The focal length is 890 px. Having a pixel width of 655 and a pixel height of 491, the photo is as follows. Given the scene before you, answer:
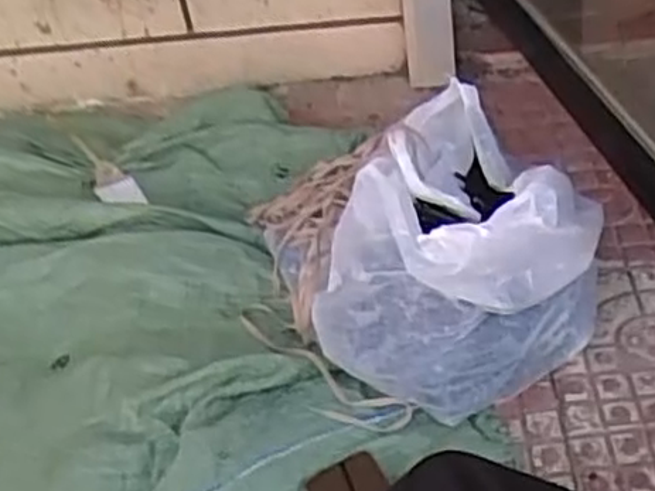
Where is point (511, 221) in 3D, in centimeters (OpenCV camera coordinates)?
(17.7, -2.3, 84.2)

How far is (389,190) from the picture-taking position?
1.00 metres

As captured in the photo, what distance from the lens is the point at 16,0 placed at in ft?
4.62

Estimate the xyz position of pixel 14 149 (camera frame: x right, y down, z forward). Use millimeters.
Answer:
(-430, -134, 1320)

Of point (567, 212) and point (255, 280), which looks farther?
point (255, 280)

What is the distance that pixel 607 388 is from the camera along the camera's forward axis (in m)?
0.97

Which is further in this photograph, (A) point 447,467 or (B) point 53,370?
(B) point 53,370

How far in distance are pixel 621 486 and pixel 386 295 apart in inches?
12.29

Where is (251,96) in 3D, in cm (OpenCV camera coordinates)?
(-11.0, -22.0, 135.0)

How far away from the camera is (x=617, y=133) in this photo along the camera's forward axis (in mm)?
1082

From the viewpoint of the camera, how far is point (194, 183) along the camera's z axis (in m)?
1.30

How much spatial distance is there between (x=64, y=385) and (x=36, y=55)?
636 mm

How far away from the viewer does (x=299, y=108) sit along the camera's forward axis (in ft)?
4.92

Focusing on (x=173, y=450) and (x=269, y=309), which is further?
(x=269, y=309)

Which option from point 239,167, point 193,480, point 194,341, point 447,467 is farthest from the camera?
point 239,167

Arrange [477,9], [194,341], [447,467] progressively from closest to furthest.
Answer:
[447,467]
[194,341]
[477,9]

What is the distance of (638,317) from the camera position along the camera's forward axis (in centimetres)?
105.9

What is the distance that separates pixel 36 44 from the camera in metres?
1.47

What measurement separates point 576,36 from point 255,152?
64.8 cm

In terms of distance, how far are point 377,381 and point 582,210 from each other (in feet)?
1.14

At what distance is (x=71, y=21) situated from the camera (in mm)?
1435

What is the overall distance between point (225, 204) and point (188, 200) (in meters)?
0.05

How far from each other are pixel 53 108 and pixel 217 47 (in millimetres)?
277
